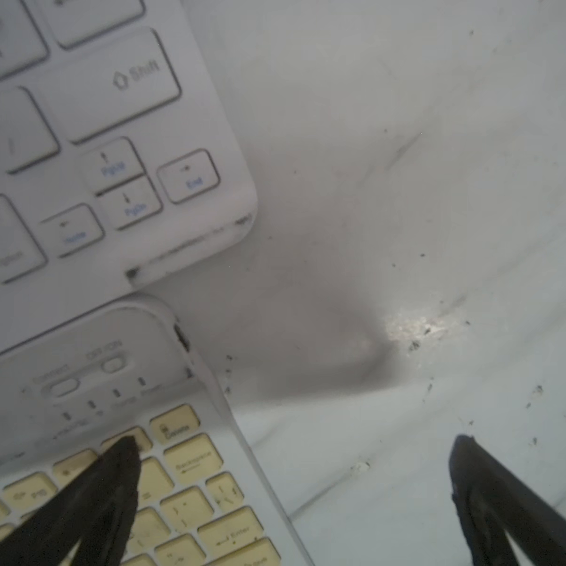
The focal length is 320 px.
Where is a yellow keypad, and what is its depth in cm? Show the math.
Position in the image: (195, 461)
Edge pixels: (173, 469), (215, 449)
Size in pixels = sqrt((215 - 173)^2 + (469 - 449)^2) = 47 px
True size: about 1.7 cm
Distance = focal length * true size / size in pixels = 320 * 1.7 / 47 = 11.6 cm
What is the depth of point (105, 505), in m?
0.08
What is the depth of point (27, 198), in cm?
8.1
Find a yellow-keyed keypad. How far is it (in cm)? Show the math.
Position in the image: (186, 549)
Edge pixels: (155, 550), (202, 550)
Size in pixels = 202 - 155 = 47 px
True size: about 1.7 cm
Distance = focal length * true size / size in pixels = 320 * 1.7 / 47 = 11.6 cm
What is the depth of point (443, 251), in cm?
10.2
